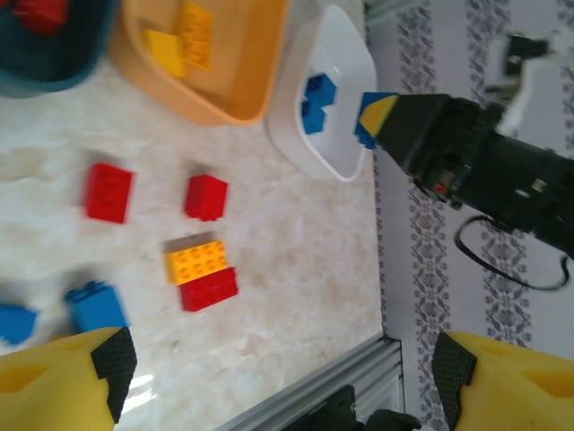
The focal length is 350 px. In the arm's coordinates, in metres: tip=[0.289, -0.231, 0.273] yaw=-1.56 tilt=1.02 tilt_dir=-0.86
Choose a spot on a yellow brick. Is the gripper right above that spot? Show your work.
Yellow brick: at (164, 45)
Where the gripper would land: (10, 291)
Error right in the picture ≈ 0.087 m
Error up in the picture ≈ 0.221 m
Picture right, in the arm's axes = (cos(yaw), sin(yaw)) = (cos(-1.56), sin(-1.56)) = (0.011, -1.000)
Picture up, in the arm's axes = (-sin(yaw), cos(yaw)) = (1.000, 0.011)
Move = error right · picture right + error up · picture up = 0.087 · (0.011, -1.000) + 0.221 · (1.000, 0.011) = (0.222, -0.085) m
Target = tip + move = (0.289, -0.231) + (0.222, -0.085) = (0.511, -0.316) m
Length of the move = √(0.222² + (-0.085)²) = 0.238 m
Lined up (within 0.02 m)? 0.238 ≥ 0.02, so no
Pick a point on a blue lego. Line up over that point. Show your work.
Blue lego: at (94, 304)
Where the gripper would land: (10, 291)
Error right in the picture ≈ 0.047 m
Error up in the picture ≈ -0.011 m
Picture right, in the arm's axes = (cos(yaw), sin(yaw)) = (cos(-1.56), sin(-1.56)) = (0.011, -1.000)
Picture up, in the arm's axes = (-sin(yaw), cos(yaw)) = (1.000, 0.011)
Move = error right · picture right + error up · picture up = 0.047 · (0.011, -1.000) + (-0.011) · (1.000, 0.011) = (-0.010, -0.047) m
Target = tip + move = (0.289, -0.231) + (-0.010, -0.047) = (0.279, -0.278) m
Length of the move = √((-0.010)² + (-0.047)²) = 0.048 m
Lined up before moving (within 0.02 m)? 0.048 ≥ 0.02, so no
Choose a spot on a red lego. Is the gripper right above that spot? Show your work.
Red lego: at (108, 188)
Where the gripper would land: (10, 291)
Error right in the picture ≈ 0.055 m
Error up in the picture ≈ 0.083 m
Picture right, in the arm's axes = (cos(yaw), sin(yaw)) = (cos(-1.56), sin(-1.56)) = (0.011, -1.000)
Picture up, in the arm's axes = (-sin(yaw), cos(yaw)) = (1.000, 0.011)
Move = error right · picture right + error up · picture up = 0.055 · (0.011, -1.000) + 0.083 · (1.000, 0.011) = (0.084, -0.054) m
Target = tip + move = (0.289, -0.231) + (0.084, -0.054) = (0.373, -0.285) m
Length of the move = √(0.084² + (-0.054)²) = 0.100 m
Lined up (within 0.02 m)? 0.100 ≥ 0.02, so no
